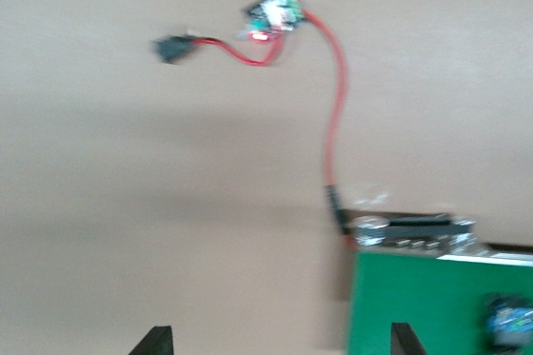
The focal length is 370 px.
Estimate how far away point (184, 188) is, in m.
0.411
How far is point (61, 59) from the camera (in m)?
0.375
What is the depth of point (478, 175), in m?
0.401
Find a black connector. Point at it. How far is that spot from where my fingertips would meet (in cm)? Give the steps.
Where the fingertips would meet: pixel (284, 333), depth ≈ 16.4 cm
Black connector: pixel (172, 49), depth ≈ 35.9 cm
Forward = object depth - fingertip depth = 35.9 - 16.4 = 19.5 cm
Right of the fingertips ≈ -12.2 cm
Down from the fingertips ≈ -20.4 cm
Total distance = sqrt(forward^2 + right^2 + down^2) = sqrt(19.5^2 + (-12.2)^2 + (-20.4)^2) = 30.7 cm
